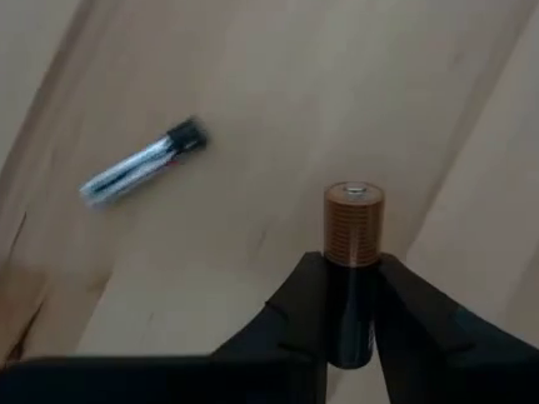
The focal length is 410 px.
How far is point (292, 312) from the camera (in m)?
0.071
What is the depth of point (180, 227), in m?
0.142
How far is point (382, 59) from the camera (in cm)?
14.3
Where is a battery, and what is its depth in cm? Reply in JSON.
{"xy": [353, 225], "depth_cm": 9.0}
